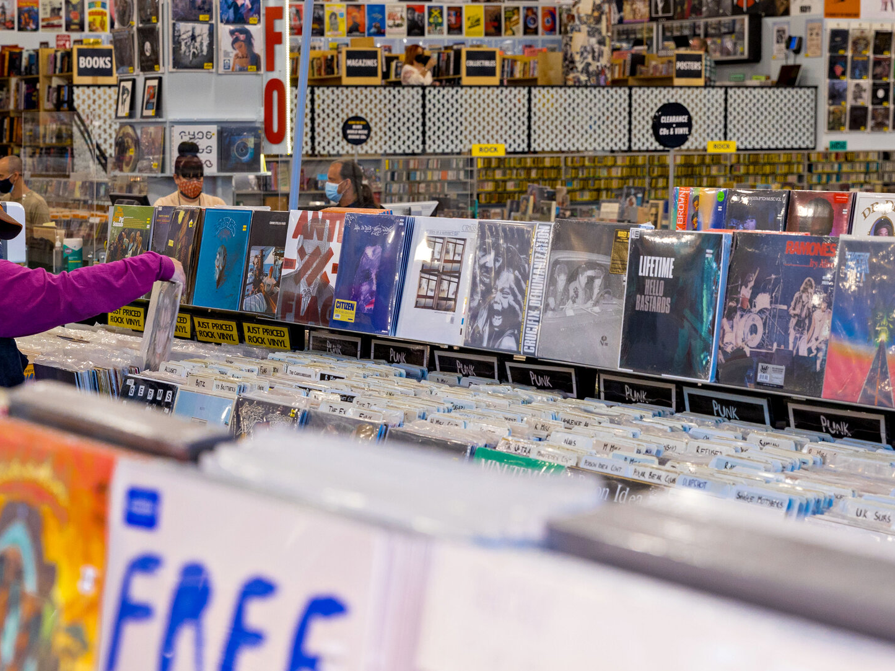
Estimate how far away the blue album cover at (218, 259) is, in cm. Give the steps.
Opposite edges: (228, 209), (214, 308)
Real size ≈ 32.7 cm
Apparent size = √((228 − 214)² + (308 − 209)²) = 100 px
Focal length ≈ 1450 px
Depth = focal length × real size / apparent size = 1450 × 32.7 / 100 = 474.2 cm
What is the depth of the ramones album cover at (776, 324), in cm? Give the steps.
Opposite edges: (787, 232), (768, 389)
Real size ≈ 35.6 cm
Apparent size = √((787 − 768)² + (389 − 232)²) = 158 px
Depth = focal length × real size / apparent size = 1450 × 35.6 / 158 = 326.7 cm
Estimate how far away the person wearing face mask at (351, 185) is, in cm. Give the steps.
Opposite edges: (324, 208), (380, 208)
Real size ≈ 30.4 cm
Apparent size = 380 − 324 = 56 px
Depth = focal length × real size / apparent size = 1450 × 30.4 / 56 = 787.1 cm
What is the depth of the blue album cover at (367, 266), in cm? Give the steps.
Opposite edges: (380, 212), (360, 332)
Real size ≈ 35.0 cm
Apparent size = √((380 − 360)² + (332 − 212)²) = 122 px
Depth = focal length × real size / apparent size = 1450 × 35.0 / 122 = 416.0 cm
